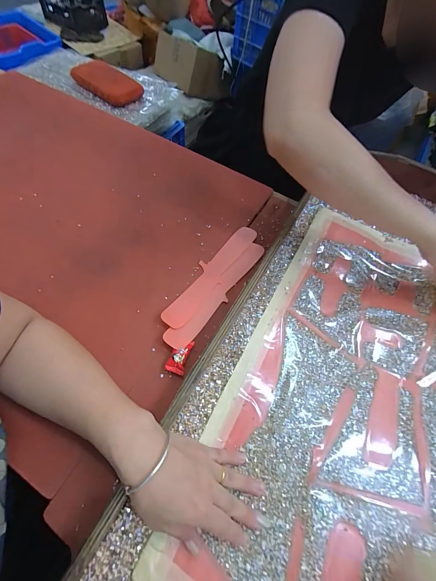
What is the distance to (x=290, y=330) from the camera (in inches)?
15.88

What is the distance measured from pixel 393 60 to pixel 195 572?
84.3 centimetres

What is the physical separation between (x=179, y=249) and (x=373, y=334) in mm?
336

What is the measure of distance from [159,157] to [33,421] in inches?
20.87

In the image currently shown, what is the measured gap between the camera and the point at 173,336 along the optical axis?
386mm

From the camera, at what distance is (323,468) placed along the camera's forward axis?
327 mm

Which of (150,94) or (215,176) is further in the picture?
(150,94)

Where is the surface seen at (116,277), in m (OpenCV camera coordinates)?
(-0.169, -0.023, 0.435)

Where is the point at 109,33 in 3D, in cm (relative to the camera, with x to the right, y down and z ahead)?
(-81.0, -192.0, 186.8)

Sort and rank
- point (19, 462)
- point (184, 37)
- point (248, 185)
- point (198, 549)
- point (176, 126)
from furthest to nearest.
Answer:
point (184, 37)
point (176, 126)
point (248, 185)
point (19, 462)
point (198, 549)

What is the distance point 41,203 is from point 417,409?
0.695 metres

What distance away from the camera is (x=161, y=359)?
1.247 ft

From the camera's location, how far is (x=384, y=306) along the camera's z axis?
17.10 inches

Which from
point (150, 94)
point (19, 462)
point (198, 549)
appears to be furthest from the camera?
point (150, 94)

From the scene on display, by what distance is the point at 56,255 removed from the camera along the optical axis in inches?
17.60

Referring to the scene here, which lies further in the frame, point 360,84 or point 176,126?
point 176,126

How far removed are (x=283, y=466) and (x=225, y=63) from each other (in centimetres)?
187.8

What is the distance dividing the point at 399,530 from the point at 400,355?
199 mm

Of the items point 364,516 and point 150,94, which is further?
point 150,94

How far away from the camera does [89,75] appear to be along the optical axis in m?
0.920

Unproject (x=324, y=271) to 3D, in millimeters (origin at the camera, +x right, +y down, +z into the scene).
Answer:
(177, -33, 452)

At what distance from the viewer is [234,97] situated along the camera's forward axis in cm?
68.2

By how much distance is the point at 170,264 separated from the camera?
45.2 cm
